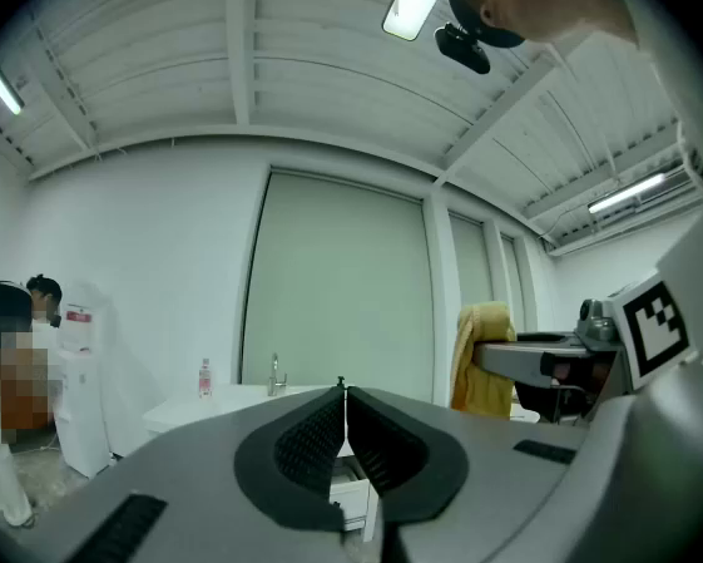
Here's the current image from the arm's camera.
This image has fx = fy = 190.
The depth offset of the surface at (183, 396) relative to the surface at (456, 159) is -0.86m.
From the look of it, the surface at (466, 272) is 1.97m from the camera.
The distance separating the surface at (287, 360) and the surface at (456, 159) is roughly 2.24m.
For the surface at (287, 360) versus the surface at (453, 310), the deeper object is the surface at (453, 310).
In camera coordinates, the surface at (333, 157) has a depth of 1.57m.
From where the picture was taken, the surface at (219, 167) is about 1.23m away.
